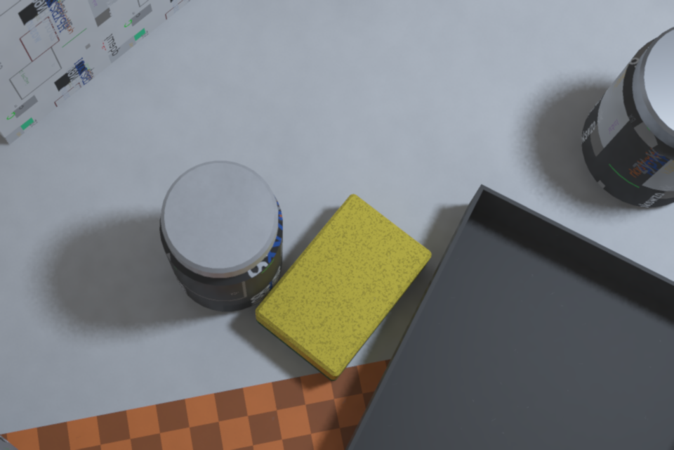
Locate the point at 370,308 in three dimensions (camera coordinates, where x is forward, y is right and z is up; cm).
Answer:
(58.8, 1.9, -4.7)

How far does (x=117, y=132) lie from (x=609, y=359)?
326 mm

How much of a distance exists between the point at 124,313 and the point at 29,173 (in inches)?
4.14

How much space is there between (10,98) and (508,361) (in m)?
0.32

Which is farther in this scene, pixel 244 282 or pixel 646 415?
pixel 646 415

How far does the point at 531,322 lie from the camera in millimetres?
615

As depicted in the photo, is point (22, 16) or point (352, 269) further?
point (352, 269)

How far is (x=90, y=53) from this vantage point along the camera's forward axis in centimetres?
61.5

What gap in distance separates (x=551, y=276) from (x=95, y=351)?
0.27 metres

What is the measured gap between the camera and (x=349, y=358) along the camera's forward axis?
581mm

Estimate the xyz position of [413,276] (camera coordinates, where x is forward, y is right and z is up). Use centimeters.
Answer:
(59.5, 4.4, -3.0)

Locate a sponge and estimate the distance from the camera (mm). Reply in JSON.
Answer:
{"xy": [342, 287], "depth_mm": 590}

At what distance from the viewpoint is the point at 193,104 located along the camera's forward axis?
64.3 cm

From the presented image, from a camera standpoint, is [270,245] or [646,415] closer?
[270,245]

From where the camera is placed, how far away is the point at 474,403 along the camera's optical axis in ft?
1.97

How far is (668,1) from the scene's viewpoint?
68.1cm

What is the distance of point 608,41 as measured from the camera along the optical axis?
2.200ft

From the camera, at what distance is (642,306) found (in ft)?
2.04
